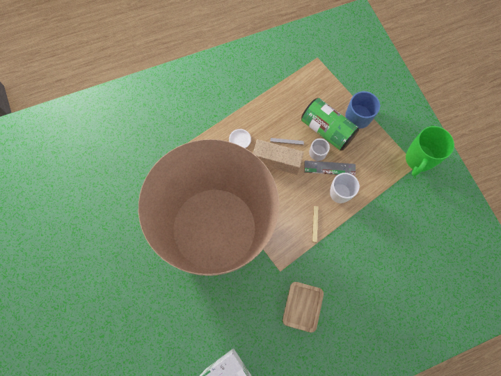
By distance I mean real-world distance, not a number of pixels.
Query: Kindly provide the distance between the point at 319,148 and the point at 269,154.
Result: 131 millimeters.
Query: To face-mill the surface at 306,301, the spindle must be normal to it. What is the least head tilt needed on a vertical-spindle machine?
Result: 0 deg.
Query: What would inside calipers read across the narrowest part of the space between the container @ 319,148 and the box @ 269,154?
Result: 23 millimeters.
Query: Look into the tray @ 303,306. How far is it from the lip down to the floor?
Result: 8 millimeters.
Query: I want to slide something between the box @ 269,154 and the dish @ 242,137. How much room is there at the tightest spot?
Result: 16 millimeters.
